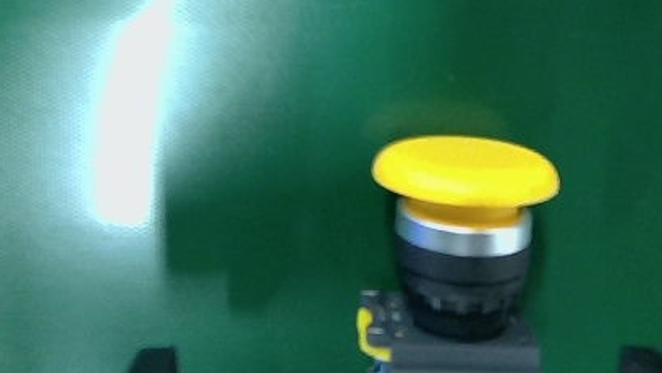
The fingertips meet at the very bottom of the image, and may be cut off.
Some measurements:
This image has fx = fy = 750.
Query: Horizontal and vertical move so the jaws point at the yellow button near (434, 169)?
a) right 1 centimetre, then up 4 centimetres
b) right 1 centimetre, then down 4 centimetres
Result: a
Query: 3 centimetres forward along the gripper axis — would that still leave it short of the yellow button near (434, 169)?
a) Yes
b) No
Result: b
